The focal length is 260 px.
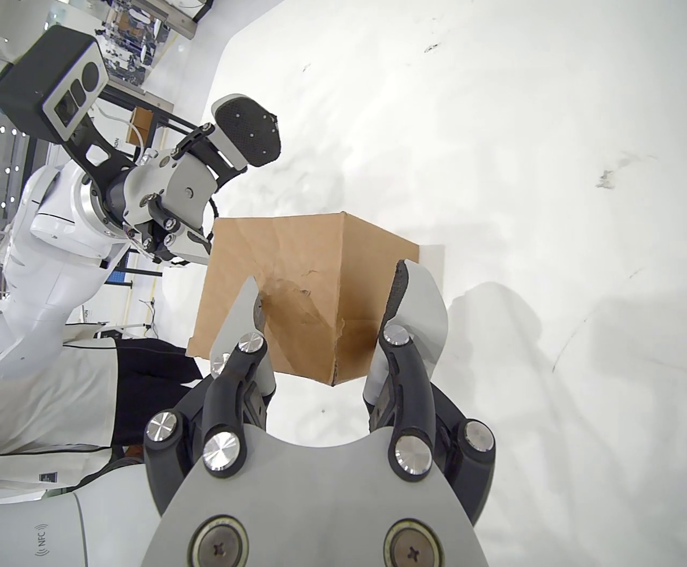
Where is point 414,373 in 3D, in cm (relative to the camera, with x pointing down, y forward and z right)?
(2.8, 7.2, 2.5)

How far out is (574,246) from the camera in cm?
11.7

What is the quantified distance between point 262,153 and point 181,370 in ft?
3.112

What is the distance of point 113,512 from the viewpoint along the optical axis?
0.933 ft

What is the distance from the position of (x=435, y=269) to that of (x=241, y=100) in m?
0.181

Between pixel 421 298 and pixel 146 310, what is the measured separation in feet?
12.339

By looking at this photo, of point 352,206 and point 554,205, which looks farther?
point 352,206

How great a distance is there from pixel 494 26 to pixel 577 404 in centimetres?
23.2

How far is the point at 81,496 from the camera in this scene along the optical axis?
0.973 ft

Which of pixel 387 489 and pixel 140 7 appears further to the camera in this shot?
pixel 140 7

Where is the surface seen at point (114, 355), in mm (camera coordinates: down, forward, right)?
(243, 765, -644)

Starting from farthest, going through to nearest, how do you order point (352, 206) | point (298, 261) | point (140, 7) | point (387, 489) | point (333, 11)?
1. point (140, 7)
2. point (333, 11)
3. point (352, 206)
4. point (298, 261)
5. point (387, 489)

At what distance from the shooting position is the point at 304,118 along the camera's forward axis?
0.295m

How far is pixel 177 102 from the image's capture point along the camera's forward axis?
309.7 cm

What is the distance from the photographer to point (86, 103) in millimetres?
162

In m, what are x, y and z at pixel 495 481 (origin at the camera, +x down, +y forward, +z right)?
(0.111, 0.128, 0.091)

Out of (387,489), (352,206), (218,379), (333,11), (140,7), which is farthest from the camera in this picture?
(140,7)

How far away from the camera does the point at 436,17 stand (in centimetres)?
18.6

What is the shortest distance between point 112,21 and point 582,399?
203.86 inches

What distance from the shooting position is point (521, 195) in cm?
13.7

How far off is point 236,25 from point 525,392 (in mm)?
3213

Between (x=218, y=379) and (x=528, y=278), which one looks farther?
(x=528, y=278)

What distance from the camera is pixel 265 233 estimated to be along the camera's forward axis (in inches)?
5.20
